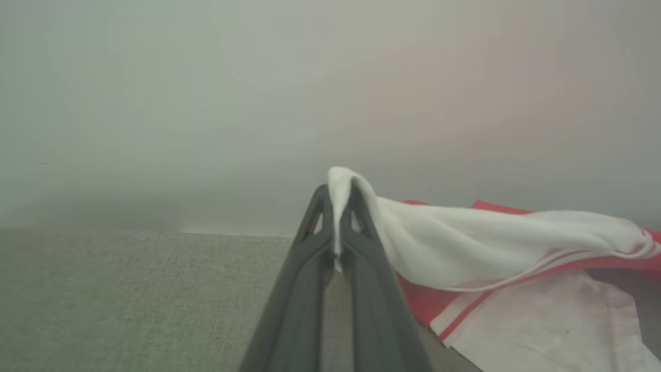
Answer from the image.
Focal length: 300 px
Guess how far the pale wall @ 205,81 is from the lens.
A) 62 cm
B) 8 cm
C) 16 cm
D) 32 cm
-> D) 32 cm
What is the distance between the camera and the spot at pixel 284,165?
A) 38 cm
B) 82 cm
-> A) 38 cm
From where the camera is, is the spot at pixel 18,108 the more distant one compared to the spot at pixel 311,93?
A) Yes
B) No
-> A) Yes
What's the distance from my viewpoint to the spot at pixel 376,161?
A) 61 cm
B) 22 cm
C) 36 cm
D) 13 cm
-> C) 36 cm
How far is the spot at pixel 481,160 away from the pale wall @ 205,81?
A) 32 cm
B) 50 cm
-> A) 32 cm
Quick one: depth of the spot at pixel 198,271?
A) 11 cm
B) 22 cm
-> B) 22 cm
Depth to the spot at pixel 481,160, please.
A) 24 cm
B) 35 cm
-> B) 35 cm
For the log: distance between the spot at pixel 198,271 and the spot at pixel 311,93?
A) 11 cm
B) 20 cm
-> B) 20 cm
